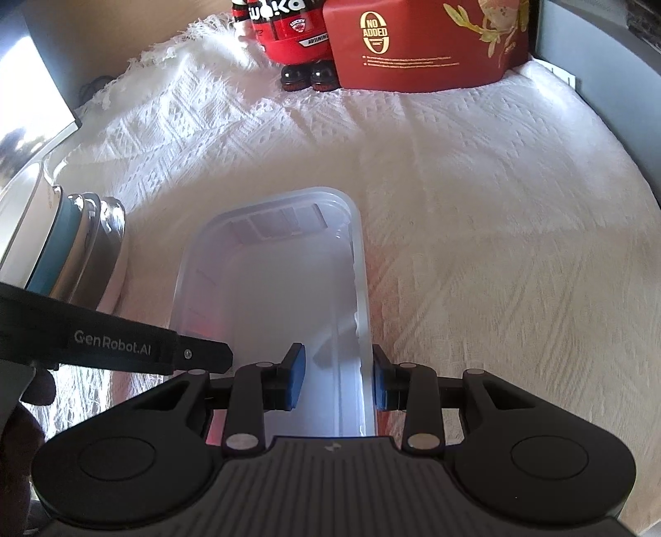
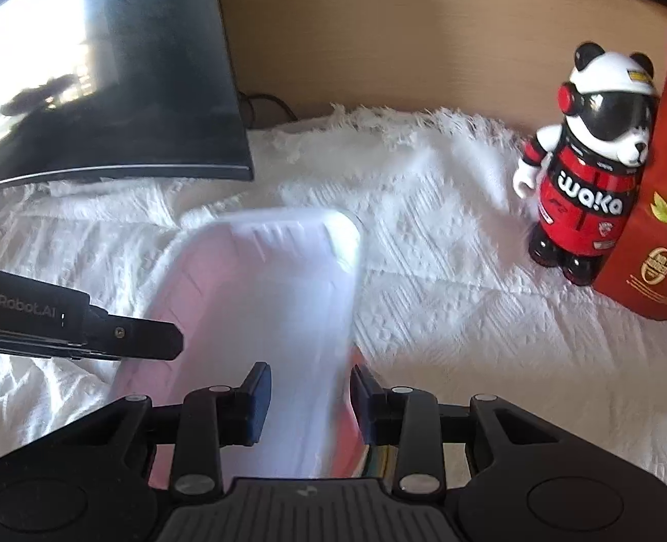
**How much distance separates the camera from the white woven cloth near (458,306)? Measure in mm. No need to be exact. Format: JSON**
{"value_mm": 356}

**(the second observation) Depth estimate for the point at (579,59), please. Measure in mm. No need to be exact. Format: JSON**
{"value_mm": 221}

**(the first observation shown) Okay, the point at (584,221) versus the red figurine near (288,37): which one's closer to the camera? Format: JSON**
{"value": "point at (584,221)"}

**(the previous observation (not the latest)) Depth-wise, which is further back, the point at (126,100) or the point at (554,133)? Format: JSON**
{"value": "point at (126,100)"}

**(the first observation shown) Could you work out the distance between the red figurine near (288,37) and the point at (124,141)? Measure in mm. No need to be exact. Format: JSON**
{"value_mm": 276}

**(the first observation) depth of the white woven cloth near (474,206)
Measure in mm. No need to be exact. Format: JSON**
{"value_mm": 199}

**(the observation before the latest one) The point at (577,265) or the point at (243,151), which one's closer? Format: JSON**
{"value": "point at (577,265)"}

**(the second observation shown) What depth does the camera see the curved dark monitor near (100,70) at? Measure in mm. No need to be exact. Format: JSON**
{"value_mm": 331}

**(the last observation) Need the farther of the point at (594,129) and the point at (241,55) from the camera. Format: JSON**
{"value": "point at (241,55)"}

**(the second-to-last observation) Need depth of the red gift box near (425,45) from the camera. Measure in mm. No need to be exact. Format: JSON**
{"value_mm": 223}

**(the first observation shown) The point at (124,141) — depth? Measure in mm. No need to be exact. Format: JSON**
{"value_mm": 332}

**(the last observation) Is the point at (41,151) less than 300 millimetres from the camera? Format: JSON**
{"value": false}

